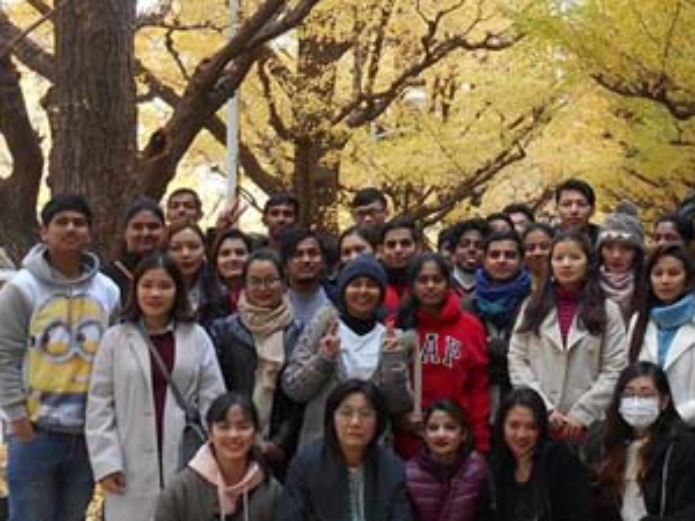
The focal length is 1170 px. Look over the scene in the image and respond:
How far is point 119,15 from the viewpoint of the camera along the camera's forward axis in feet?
26.0

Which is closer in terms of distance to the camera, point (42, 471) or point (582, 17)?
point (42, 471)

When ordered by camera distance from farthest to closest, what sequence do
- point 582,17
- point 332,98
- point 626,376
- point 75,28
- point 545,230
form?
1. point 332,98
2. point 582,17
3. point 75,28
4. point 545,230
5. point 626,376

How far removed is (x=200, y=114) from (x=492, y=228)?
2.75 m

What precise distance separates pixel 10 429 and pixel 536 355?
229 cm

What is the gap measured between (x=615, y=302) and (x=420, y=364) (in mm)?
939

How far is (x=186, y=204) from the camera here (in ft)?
22.7

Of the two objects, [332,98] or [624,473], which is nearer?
[624,473]

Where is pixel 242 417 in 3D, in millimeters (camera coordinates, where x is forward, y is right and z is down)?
(4678, -402, 612)

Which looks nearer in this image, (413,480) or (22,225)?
(413,480)

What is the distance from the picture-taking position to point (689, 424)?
189 inches

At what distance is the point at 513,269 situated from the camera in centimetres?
614

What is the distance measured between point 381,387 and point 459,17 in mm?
12709

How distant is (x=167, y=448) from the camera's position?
5.03m

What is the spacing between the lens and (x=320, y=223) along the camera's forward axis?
1657cm

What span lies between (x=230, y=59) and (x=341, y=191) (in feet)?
36.0

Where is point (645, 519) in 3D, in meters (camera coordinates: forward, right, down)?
(4.60, 1.19, 1.04)

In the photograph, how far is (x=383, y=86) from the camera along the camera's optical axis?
18.1 meters

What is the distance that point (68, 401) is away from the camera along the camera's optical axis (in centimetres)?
517

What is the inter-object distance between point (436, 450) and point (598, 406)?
2.52 ft

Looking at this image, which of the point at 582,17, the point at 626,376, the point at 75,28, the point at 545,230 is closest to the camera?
the point at 626,376

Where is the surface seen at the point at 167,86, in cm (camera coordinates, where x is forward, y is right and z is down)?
(1632, -243, -239)

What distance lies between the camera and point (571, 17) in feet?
37.1
